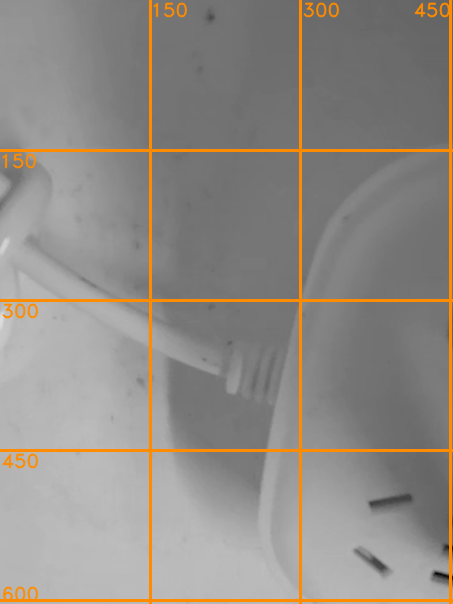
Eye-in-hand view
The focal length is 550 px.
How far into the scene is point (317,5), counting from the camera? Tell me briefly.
Its depth is about 10.9 cm.
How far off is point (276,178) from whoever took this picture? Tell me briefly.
Close to 11.7 cm.
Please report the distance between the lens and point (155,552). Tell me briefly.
14.7 cm from the camera.
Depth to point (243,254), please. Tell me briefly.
It's 12.2 cm away.
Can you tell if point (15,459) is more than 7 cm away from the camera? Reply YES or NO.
YES
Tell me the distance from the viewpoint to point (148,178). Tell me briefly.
12.2 cm or so.
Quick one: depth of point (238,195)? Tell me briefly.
It's about 12.0 cm away.
